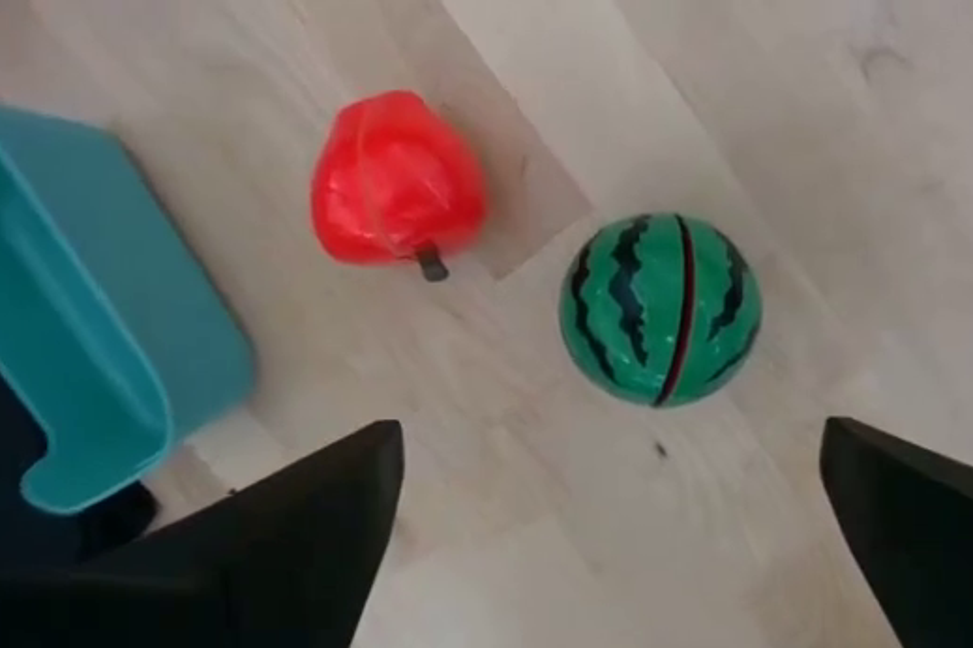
Query: How much is the width of the striped green ball at 658,308?
Result: approximately 5.6 cm
Query: What's the minimum gripper opening that fits around the red fruit at 396,176?
Result: approximately 5.5 cm
